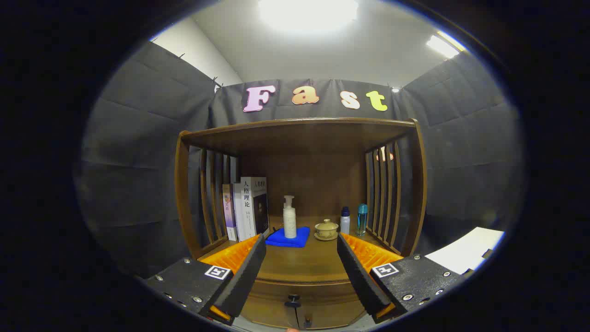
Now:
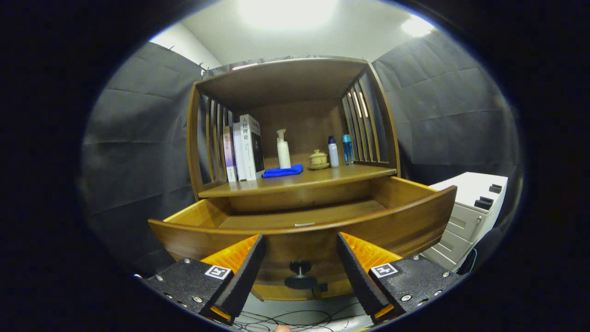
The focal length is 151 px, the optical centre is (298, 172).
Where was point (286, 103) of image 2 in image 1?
[300, 153]
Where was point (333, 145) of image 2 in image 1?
[345, 219]
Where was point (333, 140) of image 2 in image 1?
[347, 212]
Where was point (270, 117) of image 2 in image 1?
[279, 171]
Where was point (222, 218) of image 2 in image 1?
hidden
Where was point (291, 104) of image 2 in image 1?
[306, 155]
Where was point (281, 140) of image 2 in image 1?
[288, 207]
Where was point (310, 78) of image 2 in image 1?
[332, 138]
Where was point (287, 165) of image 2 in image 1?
[293, 233]
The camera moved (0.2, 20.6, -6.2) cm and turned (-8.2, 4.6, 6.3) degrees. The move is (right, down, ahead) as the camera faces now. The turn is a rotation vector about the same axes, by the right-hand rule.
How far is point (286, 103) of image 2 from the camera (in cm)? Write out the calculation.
Match in image 1: (300, 153)
Lens distortion: too large to triangulate
Depth: about 64.2 cm
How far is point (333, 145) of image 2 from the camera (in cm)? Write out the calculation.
Match in image 1: (345, 219)
Lens distortion: too large to triangulate
Depth: about 55.8 cm
